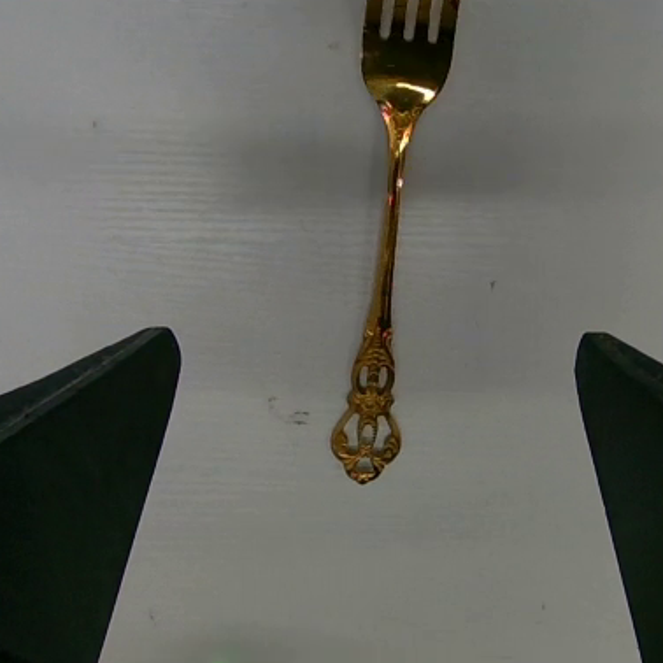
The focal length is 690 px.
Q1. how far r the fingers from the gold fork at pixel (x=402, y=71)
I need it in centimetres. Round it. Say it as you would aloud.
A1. nine centimetres

